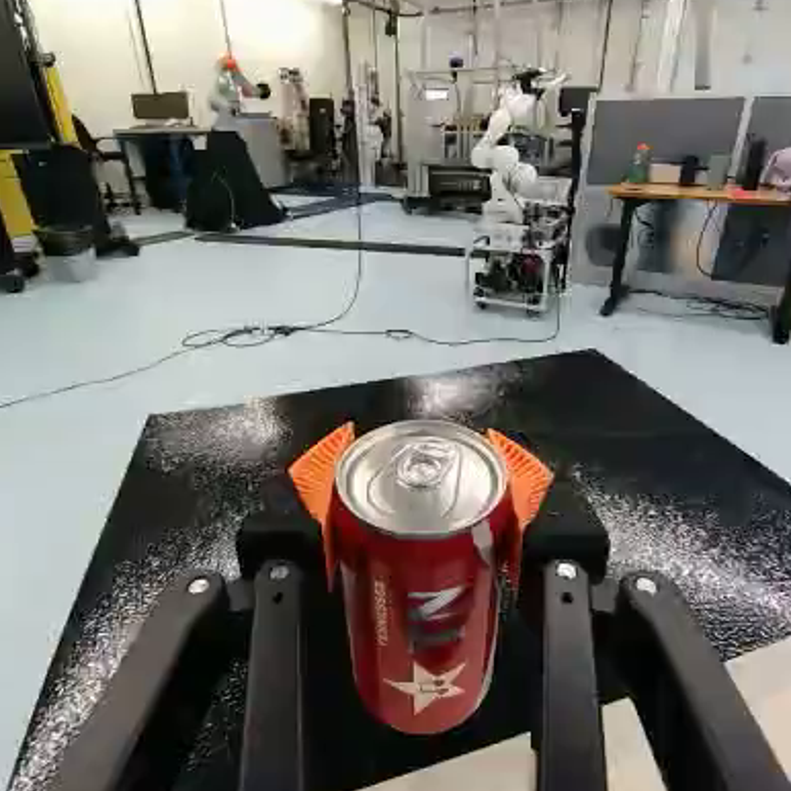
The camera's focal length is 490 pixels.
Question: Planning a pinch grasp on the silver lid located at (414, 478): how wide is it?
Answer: 0.053 m

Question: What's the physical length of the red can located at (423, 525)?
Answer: 0.113 m

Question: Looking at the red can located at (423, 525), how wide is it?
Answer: 0.050 m

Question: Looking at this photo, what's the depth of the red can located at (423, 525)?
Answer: 0.138 m

